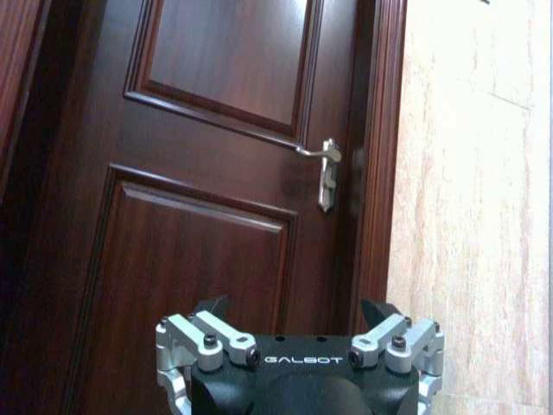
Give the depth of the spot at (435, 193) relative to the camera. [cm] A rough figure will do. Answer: 68 cm
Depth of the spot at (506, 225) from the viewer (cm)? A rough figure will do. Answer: 71 cm
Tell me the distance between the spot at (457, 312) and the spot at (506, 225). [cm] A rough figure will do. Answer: 23 cm
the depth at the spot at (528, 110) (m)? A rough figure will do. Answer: 0.77 m
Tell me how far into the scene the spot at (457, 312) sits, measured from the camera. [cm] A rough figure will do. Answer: 66 cm
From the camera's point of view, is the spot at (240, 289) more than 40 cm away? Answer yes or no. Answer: Yes
